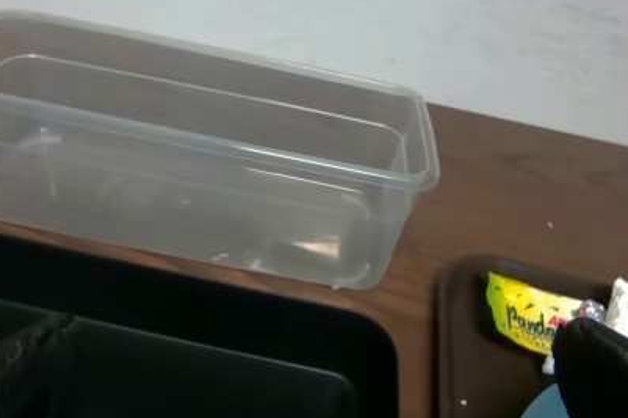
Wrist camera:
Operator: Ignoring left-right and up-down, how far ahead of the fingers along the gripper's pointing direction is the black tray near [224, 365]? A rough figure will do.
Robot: 12 centimetres
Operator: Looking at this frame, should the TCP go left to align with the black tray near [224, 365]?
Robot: yes
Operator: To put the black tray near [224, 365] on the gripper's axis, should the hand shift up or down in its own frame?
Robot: down
